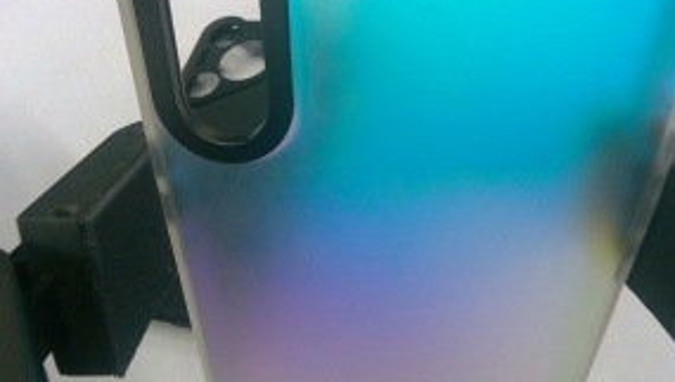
the case at pixel x=441, y=164 depth: 7.1 cm.
3D dist the case at pixel x=441, y=164 to pixel x=543, y=174: 1.4 cm.
depth reading for pixel x=387, y=167: 7.1 cm.
farther from viewpoint pixel x=382, y=141 vs pixel x=79, y=112: Pixel x=79, y=112.
farther from lens, pixel x=560, y=300 or pixel x=221, y=91: Pixel x=221, y=91.
